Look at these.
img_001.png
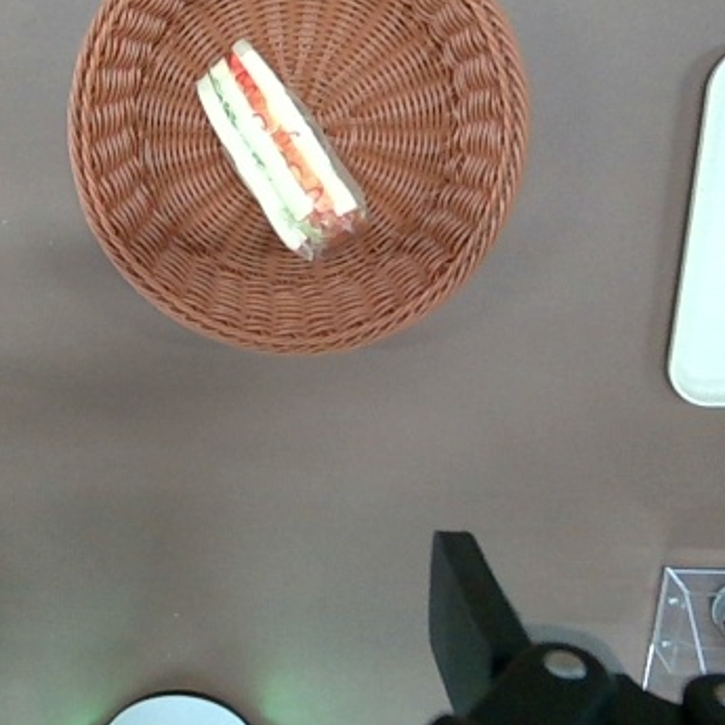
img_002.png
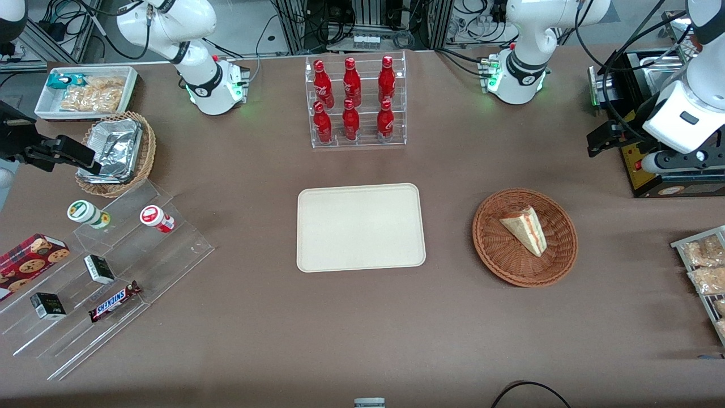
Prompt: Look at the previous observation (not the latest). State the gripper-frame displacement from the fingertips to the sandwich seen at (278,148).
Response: Approximately 1.0 inches to the right, 3.0 inches up and 13.2 inches forward.

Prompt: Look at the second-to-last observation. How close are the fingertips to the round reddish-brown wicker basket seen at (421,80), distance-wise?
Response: My estimate: 17.5 inches.

